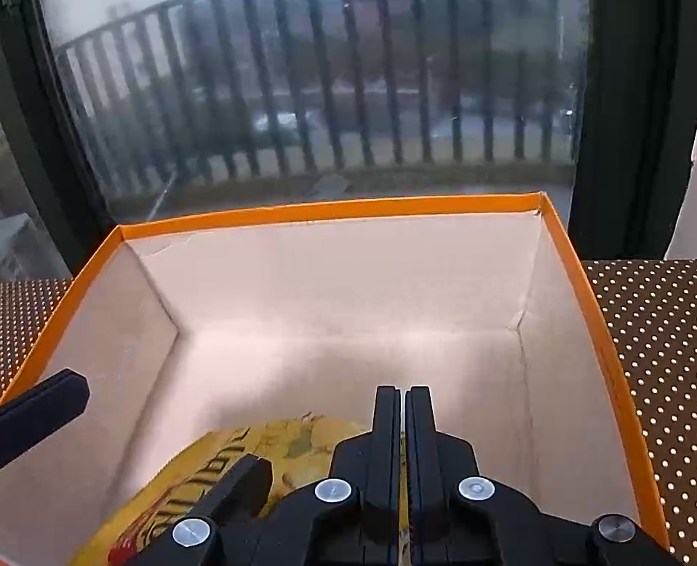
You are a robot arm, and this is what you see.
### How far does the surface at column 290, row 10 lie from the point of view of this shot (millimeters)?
Roughly 435 mm

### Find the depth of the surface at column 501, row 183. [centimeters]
Roughly 54.5 cm

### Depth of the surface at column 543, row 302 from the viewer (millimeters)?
Roughly 250 mm

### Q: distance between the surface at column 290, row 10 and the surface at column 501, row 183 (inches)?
Roughly 13.3 in

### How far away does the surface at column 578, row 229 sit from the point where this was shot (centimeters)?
Roughly 54.0 cm

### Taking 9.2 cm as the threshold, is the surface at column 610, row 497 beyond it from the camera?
Yes

